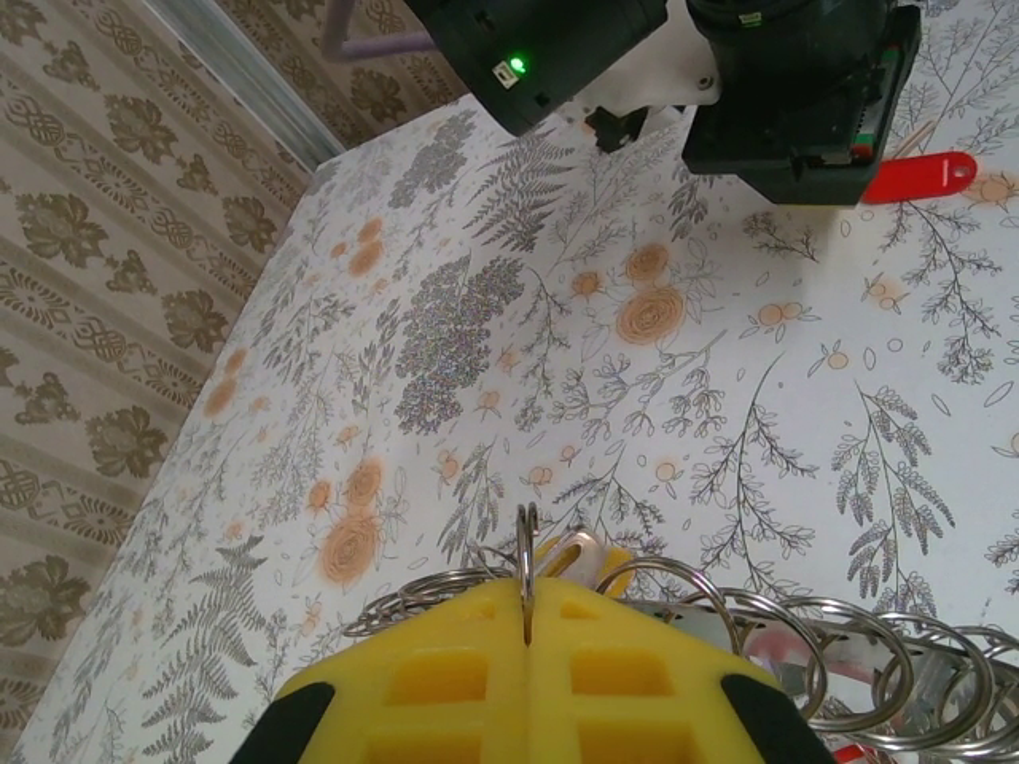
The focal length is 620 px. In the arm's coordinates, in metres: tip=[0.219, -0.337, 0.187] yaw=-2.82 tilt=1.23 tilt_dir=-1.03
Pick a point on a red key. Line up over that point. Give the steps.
Red key: at (946, 174)
Where the gripper would land: below the picture
Gap right in the picture ≈ 0.138 m
Gap up in the picture ≈ 0.226 m
Picture right, in the arm's axes = (cos(yaw), sin(yaw)) = (cos(-2.82), sin(-2.82)) = (-0.949, -0.316)
Picture up, in the arm's axes = (-sin(yaw), cos(yaw)) = (0.316, -0.949)
Move = gap right × picture right + gap up × picture up = 0.138 × (-0.949, -0.316) + 0.226 × (0.316, -0.949) = (-0.060, -0.258) m
Goal = tip + move = (0.219, -0.337) + (-0.060, -0.258) = (0.159, -0.595) m
Distance to move = √((-0.060)² + (-0.258)²) = 0.265 m
Lined up before the move (within 0.02 m)? 0.265 ≥ 0.02, so no
